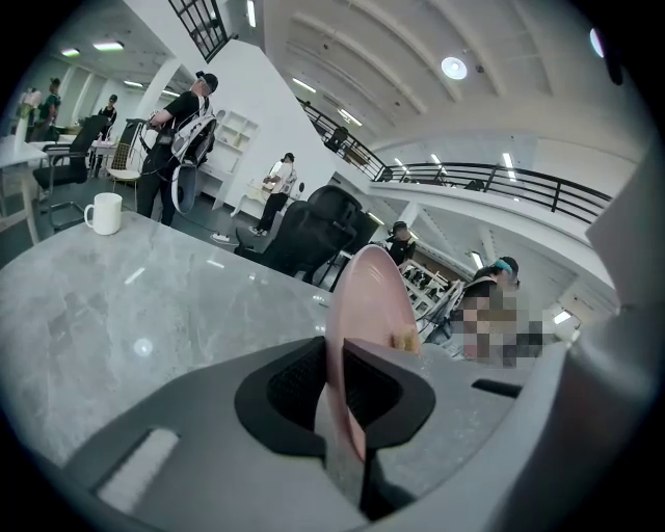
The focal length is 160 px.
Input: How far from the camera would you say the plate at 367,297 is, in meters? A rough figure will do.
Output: 0.16 meters
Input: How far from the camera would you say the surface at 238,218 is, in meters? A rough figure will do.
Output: 2.81 meters
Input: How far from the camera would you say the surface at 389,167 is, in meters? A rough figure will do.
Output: 4.63 meters
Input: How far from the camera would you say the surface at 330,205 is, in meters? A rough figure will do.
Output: 0.76 meters
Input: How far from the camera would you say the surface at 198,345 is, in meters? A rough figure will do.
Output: 0.21 meters
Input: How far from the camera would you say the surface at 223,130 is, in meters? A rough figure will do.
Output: 2.10 meters
